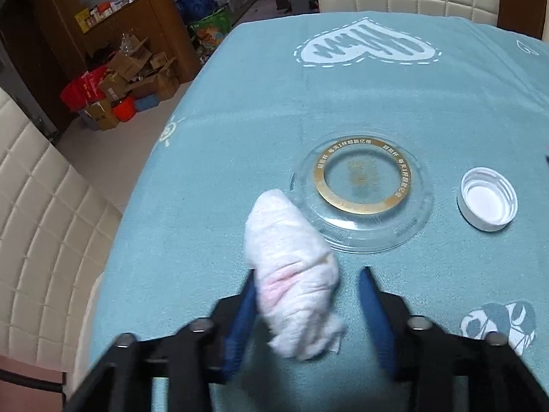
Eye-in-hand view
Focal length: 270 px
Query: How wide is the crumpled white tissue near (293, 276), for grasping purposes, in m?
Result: 0.038m wide.
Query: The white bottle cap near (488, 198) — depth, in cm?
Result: The camera is 13.4cm from the white bottle cap near (488, 198).
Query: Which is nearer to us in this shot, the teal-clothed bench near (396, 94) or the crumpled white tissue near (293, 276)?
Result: The crumpled white tissue, I think.
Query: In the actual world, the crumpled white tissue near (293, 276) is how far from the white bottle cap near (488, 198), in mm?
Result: It's about 123mm.
